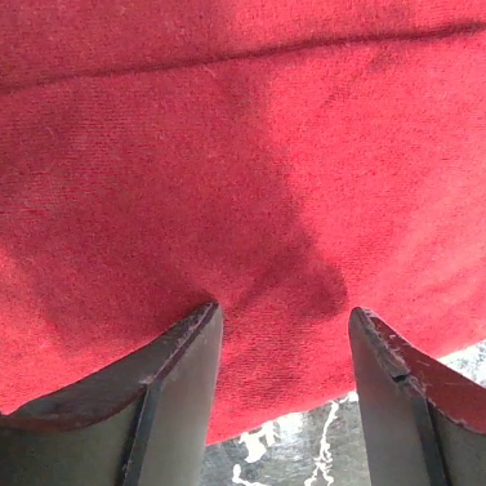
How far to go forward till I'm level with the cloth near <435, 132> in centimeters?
3.6 cm
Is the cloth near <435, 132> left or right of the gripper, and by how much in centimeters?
right by 4.3 cm
